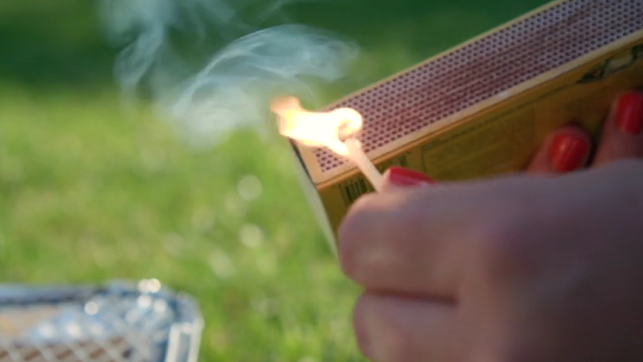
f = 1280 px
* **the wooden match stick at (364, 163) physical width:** 0.1 inches
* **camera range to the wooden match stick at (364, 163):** 9.2 inches
